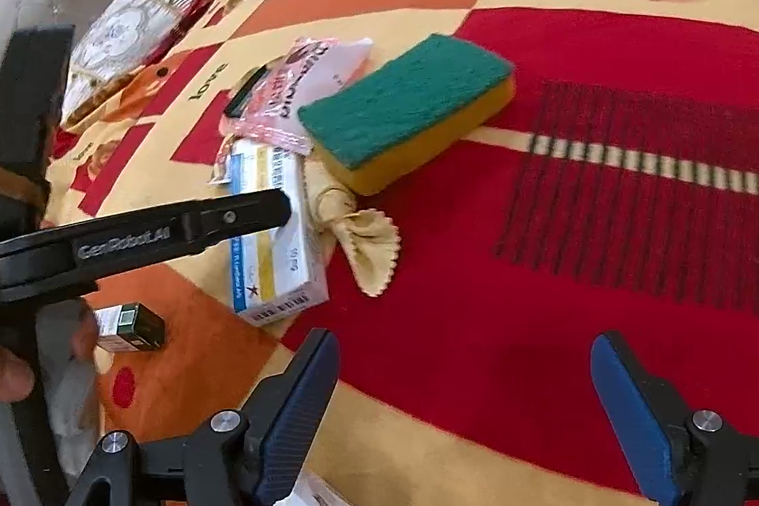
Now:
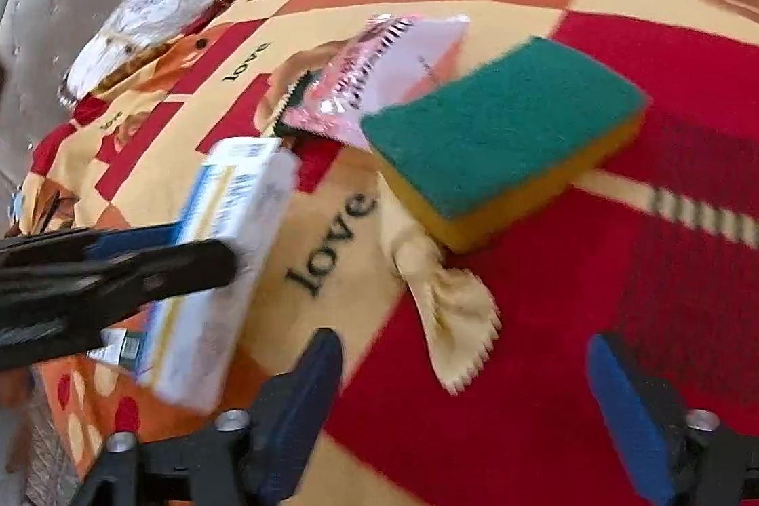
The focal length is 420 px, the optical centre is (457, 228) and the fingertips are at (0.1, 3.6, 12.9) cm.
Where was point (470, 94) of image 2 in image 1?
[373, 84]
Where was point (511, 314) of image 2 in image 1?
[412, 236]
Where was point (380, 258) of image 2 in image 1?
[308, 212]
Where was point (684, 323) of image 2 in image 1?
[556, 229]
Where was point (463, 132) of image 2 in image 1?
[365, 111]
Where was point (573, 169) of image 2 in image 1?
[458, 127]
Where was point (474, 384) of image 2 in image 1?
[387, 291]
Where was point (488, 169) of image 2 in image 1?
[382, 133]
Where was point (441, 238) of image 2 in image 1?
[353, 188]
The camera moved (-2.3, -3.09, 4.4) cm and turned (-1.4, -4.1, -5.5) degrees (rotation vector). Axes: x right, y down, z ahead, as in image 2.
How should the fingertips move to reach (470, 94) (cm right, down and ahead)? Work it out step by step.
In image 1: (373, 84)
Lens distortion: too large to triangulate
Depth ≈ 16.4 cm
Right of the camera ≈ 0.5 cm
Down from the camera ≈ -5.4 cm
Offset = (right, down, depth) - fingertips = (0.5, -5.4, 16.4) - (0.1, 3.6, 12.9) = (0.4, -9.0, 3.5) cm
If I closed now, would that point be between the fingertips? no
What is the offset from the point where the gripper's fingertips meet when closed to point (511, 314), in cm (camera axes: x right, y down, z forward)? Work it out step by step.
In image 1: (412, 236)
Lens distortion: small
Without the rotation = (412, 236) rotated by (1.4, 4.1, 5.5) degrees = (442, 223)
Parallax in y = 223 - 314 = -91 px
Pixels from centre = 223 - 228 = -5 px
Depth = (focal length * move down - pixels from centre * move ahead) / parallax = (420 * (-3.09) - (-5) * 4.4) / (-91) = (-1297.8 - (-22)) / (-91) = -1275.8 / (-91) = 14.0 cm
Right of the camera = (x - centre x) * depth / focal length = (511 - 457) * 14.0 / 420 = 1.8 cm
Down from the camera = (y - centre y) * depth / focal length = (314 - 228) * 14.0 / 420 = 2.9 cm
Offset = (right, down, depth) - fingertips = (1.8, 2.9, 14.0) - (0.1, 3.6, 12.9) = (1.7, -0.7, 1.1) cm
If I closed now, would that point be between the fingertips? maybe
